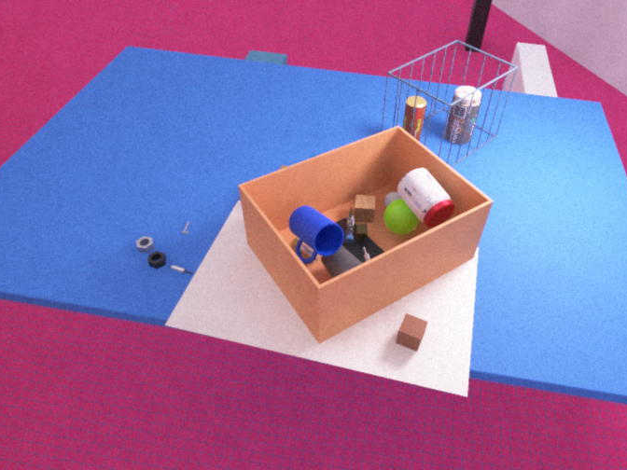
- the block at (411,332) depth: 0.89m.
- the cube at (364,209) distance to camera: 1.11m.
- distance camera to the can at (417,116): 1.26m.
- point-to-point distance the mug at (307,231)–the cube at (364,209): 0.20m.
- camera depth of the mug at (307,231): 0.96m.
